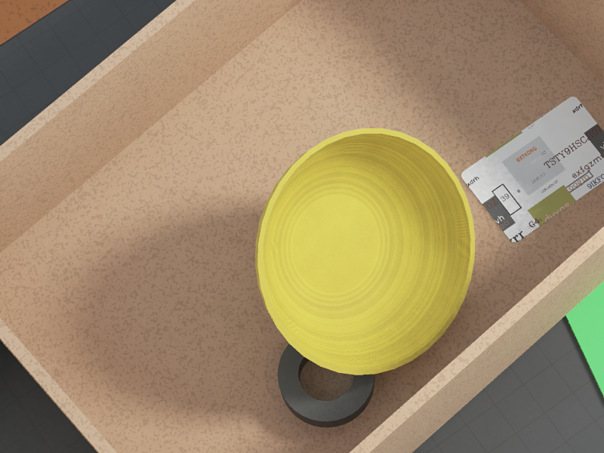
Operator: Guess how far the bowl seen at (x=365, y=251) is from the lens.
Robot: 116.9 cm
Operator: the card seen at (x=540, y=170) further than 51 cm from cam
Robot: Yes
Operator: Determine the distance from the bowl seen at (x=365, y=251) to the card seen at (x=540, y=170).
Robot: 12.0 cm
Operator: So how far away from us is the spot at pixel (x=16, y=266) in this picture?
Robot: 119.9 cm
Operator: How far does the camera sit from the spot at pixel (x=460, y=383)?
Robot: 108.4 cm
